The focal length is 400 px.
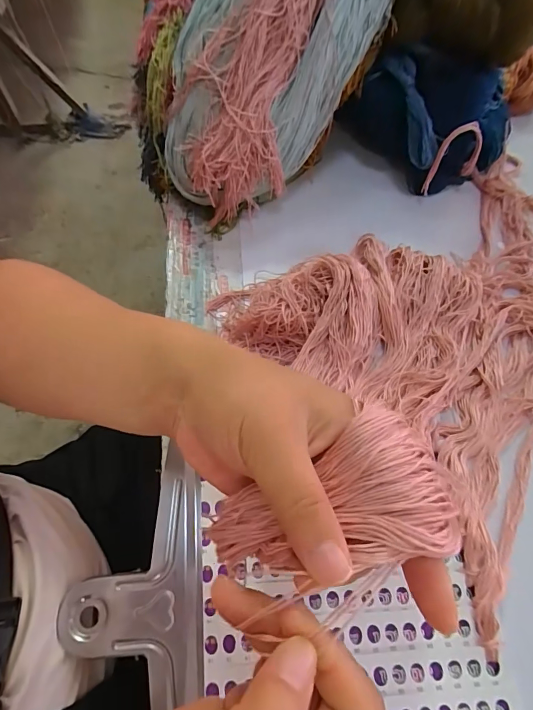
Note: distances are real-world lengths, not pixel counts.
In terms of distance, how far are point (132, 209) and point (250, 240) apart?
970 millimetres

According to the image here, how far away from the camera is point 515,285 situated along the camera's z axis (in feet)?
1.393

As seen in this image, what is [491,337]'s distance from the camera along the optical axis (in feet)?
1.274

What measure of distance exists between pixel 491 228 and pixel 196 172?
334mm

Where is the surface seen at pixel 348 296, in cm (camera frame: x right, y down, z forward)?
(7.7, -5.3, 37.5)

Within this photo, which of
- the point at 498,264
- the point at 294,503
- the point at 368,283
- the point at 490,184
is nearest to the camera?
the point at 294,503

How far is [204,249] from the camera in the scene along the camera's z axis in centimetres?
45.0

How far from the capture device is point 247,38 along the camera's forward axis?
383 millimetres

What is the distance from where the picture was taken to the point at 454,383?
35.4cm

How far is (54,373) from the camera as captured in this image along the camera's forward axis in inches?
10.03

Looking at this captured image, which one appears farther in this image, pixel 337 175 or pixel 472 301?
pixel 337 175

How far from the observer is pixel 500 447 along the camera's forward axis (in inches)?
13.68

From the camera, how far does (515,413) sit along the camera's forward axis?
0.360 m

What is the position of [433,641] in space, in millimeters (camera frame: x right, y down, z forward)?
(124, 213, 282)

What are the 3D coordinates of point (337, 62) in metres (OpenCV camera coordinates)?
(0.066, -0.275, 0.394)

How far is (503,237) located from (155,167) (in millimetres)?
415

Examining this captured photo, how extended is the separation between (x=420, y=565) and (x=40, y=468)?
470 mm

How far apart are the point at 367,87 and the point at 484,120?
13.2 centimetres

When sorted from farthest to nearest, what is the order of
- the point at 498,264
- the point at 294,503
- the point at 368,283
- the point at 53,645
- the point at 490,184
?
1. the point at 490,184
2. the point at 498,264
3. the point at 368,283
4. the point at 53,645
5. the point at 294,503

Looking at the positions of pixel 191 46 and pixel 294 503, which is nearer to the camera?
pixel 294 503

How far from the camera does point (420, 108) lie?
1.399 feet

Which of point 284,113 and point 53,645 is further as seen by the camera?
point 284,113

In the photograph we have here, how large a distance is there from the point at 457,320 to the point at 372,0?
1.013 feet
